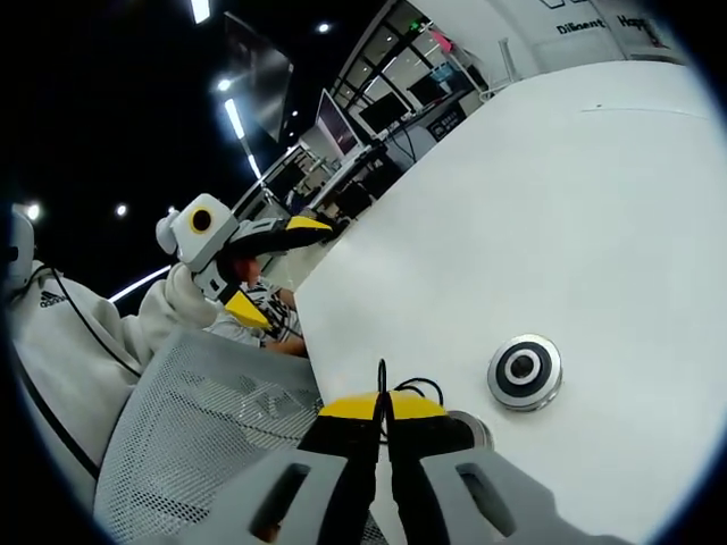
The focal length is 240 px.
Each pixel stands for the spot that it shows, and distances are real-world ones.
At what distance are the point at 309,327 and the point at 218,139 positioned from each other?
416.1cm

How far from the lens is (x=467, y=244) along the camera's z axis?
230 mm

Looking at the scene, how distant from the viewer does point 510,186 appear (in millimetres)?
237

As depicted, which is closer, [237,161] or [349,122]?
[349,122]

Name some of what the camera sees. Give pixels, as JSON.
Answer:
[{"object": "thin rubber ring", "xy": [381, 376]}]

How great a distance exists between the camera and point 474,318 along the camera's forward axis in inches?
6.58

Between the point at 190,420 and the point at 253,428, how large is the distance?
0.068 m

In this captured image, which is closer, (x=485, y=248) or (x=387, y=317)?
(x=485, y=248)

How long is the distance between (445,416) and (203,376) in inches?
9.98

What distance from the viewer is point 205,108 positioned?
1930 mm

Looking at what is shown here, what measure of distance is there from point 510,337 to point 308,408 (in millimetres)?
220

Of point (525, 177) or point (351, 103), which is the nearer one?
point (525, 177)

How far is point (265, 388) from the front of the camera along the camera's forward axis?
0.233 meters

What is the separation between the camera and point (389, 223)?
0.426 meters

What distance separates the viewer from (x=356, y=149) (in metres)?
0.687

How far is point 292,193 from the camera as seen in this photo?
11.820 ft

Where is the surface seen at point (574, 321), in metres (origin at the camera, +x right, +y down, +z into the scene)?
(0.119, 0.026, 0.105)

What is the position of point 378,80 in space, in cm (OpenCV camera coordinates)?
(7.9, -361.6, 326.9)
